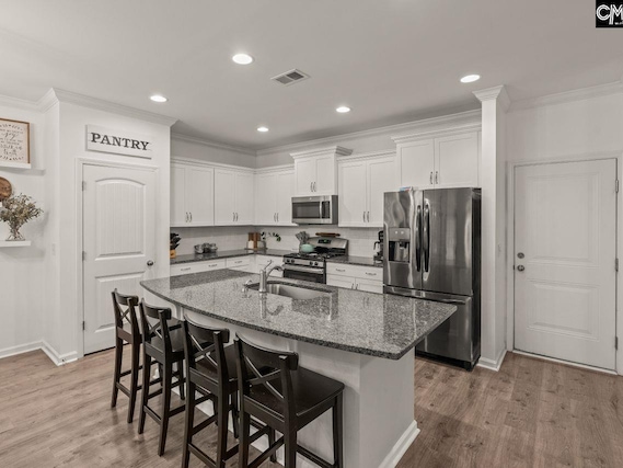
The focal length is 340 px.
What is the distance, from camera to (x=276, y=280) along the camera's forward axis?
9.75 ft

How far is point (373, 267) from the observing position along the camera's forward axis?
4179mm

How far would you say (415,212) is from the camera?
3.58m

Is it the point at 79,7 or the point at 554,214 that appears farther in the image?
the point at 554,214

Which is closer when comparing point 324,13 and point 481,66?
point 324,13

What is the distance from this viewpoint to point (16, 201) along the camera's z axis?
340 cm

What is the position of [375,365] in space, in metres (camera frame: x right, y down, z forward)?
(0.34, 0.71, 1.88)

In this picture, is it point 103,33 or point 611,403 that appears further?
point 611,403

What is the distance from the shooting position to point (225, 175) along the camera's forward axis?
5413 millimetres

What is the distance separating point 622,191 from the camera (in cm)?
326

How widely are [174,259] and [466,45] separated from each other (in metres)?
4.02

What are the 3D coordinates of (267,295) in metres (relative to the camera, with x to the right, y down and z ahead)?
(-0.32, 0.44, 2.45)

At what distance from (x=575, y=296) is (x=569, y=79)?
2041mm

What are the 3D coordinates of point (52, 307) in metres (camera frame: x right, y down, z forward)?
(-2.81, 0.79, 3.61)

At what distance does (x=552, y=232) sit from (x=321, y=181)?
280cm

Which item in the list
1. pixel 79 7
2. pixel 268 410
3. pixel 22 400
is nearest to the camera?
pixel 268 410

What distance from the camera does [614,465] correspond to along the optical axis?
2130 millimetres

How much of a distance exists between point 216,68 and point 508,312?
3809mm

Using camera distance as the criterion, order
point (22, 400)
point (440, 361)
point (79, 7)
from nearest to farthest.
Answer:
1. point (79, 7)
2. point (22, 400)
3. point (440, 361)

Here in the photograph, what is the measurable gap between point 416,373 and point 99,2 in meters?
3.73

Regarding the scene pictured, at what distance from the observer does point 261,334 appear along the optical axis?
7.00 feet

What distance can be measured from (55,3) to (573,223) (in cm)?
451

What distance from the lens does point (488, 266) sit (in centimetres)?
346
